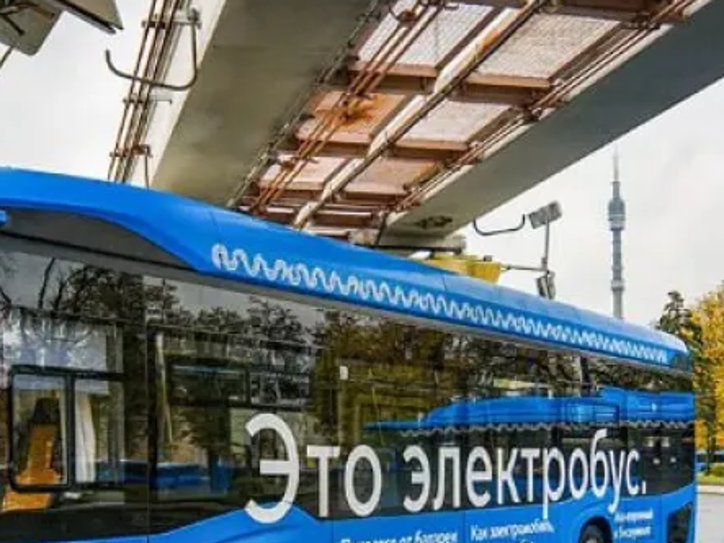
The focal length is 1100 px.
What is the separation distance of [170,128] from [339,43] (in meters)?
2.88

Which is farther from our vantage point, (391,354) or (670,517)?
(670,517)

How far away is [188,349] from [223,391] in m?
0.42

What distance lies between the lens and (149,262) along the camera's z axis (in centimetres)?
678

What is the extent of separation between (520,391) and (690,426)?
493cm

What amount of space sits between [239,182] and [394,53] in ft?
12.5

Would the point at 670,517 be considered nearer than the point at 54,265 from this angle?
No

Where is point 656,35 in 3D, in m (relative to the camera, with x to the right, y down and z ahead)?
(2.18, -1.73, 8.30)

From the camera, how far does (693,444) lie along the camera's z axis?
48.6 ft

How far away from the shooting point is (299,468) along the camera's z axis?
7760 millimetres

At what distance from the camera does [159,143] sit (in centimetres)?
1161

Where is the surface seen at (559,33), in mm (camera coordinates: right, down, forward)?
(1495, -1780, 8472)

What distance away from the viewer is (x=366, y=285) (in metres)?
8.77

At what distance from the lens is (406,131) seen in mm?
10900

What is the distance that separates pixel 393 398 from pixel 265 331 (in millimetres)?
1628

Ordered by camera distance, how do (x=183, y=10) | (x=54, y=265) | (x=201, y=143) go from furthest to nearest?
(x=201, y=143), (x=183, y=10), (x=54, y=265)

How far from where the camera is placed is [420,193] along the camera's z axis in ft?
44.3

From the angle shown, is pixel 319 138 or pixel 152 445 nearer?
pixel 152 445

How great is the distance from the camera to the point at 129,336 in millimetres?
6558

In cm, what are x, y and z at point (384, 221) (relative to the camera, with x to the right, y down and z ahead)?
(31, -64, 1467)

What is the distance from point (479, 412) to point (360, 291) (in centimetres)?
199

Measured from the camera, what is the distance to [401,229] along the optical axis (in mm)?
15678

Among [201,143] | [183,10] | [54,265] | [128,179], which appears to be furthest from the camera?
[128,179]
